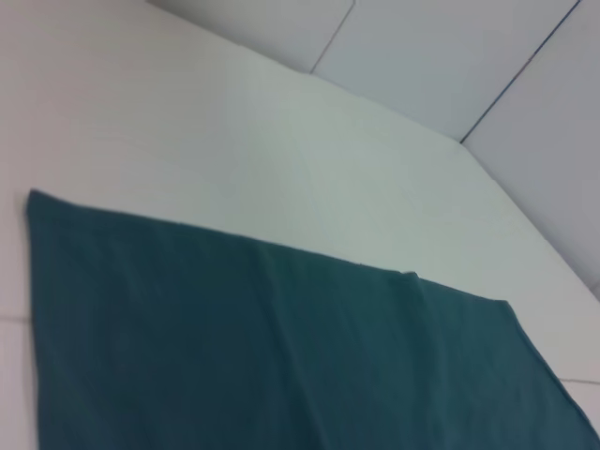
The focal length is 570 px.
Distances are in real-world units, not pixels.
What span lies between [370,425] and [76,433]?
19.3 centimetres

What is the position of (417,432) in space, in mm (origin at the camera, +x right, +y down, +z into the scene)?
(87, 143, 404)

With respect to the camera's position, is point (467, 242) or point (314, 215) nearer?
point (314, 215)

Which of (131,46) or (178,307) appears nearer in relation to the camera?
(178,307)

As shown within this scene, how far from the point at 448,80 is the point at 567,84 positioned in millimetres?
196

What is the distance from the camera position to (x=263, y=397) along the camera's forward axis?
35.2 cm

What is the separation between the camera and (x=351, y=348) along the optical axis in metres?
0.436

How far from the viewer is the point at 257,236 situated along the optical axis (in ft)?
1.601

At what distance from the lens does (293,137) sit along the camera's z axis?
2.278 feet

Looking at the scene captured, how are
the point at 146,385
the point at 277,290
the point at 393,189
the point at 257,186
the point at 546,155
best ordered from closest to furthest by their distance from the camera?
the point at 146,385 → the point at 277,290 → the point at 257,186 → the point at 393,189 → the point at 546,155

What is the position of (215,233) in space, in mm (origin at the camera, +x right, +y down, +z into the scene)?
(-62, 4, 455)

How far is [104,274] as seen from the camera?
1.184ft

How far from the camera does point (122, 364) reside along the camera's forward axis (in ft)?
1.039

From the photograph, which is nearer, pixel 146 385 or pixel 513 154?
pixel 146 385

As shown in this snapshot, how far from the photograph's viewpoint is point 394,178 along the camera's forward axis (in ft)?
2.548

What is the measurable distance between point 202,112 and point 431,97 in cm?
55.7

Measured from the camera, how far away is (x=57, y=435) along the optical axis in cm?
27.0

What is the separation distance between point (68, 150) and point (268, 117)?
1.001ft

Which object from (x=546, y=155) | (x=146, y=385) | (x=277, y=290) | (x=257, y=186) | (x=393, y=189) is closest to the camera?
(x=146, y=385)

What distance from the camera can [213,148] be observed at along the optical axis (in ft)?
1.850

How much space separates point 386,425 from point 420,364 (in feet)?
0.290

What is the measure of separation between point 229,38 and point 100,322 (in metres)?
0.610

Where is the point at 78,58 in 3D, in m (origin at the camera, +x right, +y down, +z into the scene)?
(-0.206, -0.163, 0.552)
